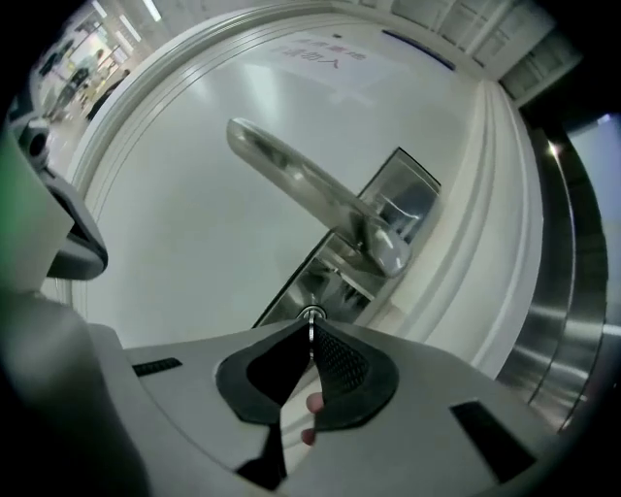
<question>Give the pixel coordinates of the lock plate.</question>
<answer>(324, 277)</answer>
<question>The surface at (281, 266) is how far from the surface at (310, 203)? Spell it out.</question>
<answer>eight centimetres</answer>
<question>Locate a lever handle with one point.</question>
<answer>(302, 190)</answer>
